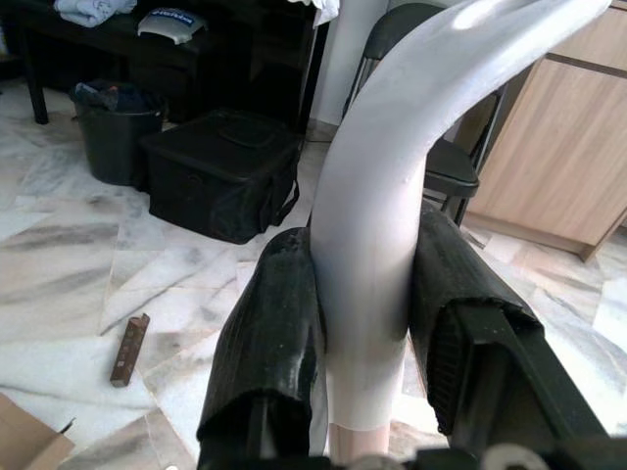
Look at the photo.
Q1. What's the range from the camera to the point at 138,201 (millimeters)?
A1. roughly 1239 millimeters

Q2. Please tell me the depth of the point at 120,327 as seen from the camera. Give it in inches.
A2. roughly 34.3 inches

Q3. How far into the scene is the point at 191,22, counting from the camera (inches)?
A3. roughly 50.7 inches

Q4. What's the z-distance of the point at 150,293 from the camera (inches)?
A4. roughly 37.8 inches

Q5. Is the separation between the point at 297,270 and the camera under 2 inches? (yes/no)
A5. no

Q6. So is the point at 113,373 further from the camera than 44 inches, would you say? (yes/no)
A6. no

